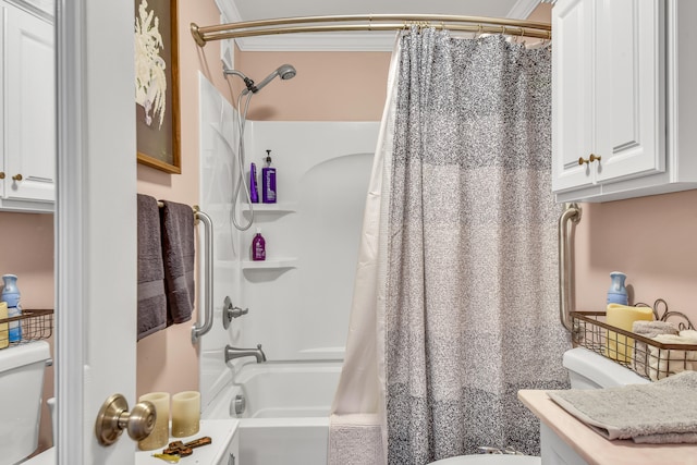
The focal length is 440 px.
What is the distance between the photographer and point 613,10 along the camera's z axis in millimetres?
1210

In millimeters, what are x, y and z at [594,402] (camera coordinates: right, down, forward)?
(474, 328, 853)

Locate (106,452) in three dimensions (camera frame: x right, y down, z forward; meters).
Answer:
(-0.36, 0.33, 0.66)

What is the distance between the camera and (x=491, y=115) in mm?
1802

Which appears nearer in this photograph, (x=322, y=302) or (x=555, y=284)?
(x=555, y=284)

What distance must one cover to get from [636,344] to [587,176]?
50 cm

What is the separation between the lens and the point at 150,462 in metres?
1.13

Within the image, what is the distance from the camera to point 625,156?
46.3 inches

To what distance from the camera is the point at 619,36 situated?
119cm

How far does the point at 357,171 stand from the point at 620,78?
1.94 metres

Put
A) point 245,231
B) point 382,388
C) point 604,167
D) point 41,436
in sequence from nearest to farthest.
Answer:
point 41,436 < point 604,167 < point 382,388 < point 245,231

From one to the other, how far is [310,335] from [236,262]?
713mm

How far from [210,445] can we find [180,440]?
10cm

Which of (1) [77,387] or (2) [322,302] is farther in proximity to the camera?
(2) [322,302]

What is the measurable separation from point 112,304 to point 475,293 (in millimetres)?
1436

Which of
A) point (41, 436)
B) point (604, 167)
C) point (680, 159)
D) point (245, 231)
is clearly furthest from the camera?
point (245, 231)

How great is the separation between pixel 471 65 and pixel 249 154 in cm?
158

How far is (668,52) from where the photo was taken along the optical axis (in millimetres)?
1051

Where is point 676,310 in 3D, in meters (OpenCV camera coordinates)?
(0.98, 0.23, 1.31)

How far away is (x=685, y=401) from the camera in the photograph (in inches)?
32.6

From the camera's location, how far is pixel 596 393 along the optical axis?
90 cm

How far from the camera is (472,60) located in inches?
71.8

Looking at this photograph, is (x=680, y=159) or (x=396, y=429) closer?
(x=680, y=159)
